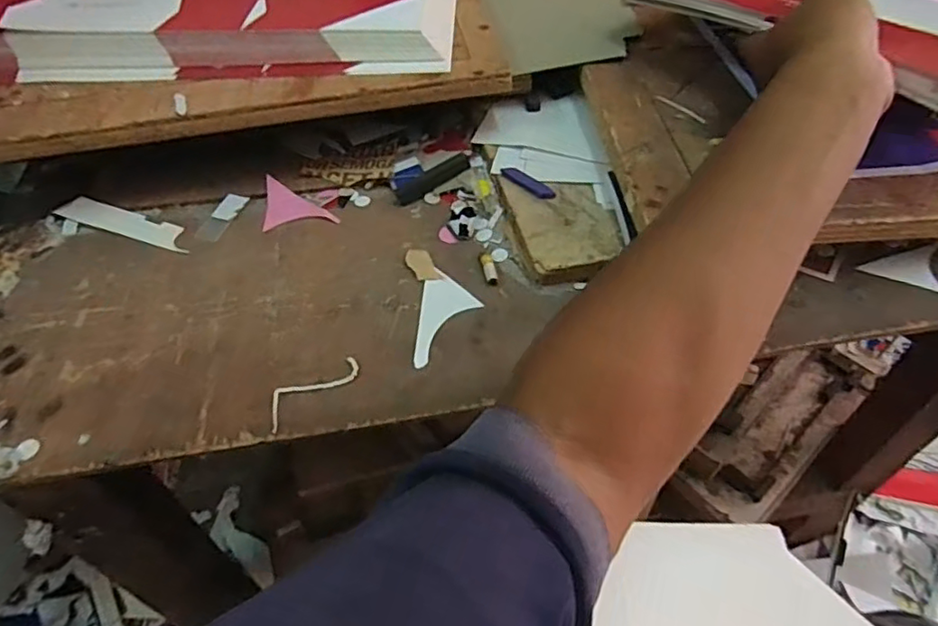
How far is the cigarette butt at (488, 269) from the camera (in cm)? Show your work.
Opposite edges: (484, 253), (494, 286)
Actual span: about 2.3 cm
Span in pixels = sqrt((494 - 484)^2 + (286 - 253)^2) = 34 px
Focal length: about 600 px
Distance = focal length * actual span / span in pixels = 600 * 2.3 / 34 = 40.6 cm
